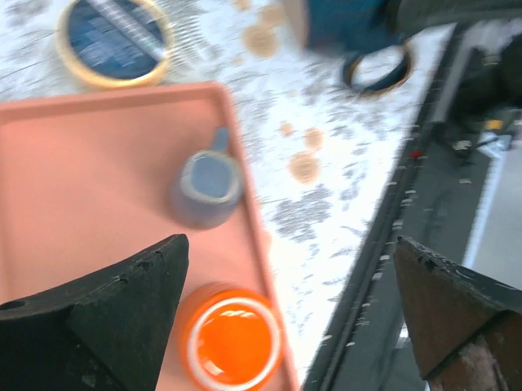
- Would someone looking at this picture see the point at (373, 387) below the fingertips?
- yes
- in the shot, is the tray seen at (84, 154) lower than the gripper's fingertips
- no
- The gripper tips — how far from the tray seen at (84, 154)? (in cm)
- 28.2 cm
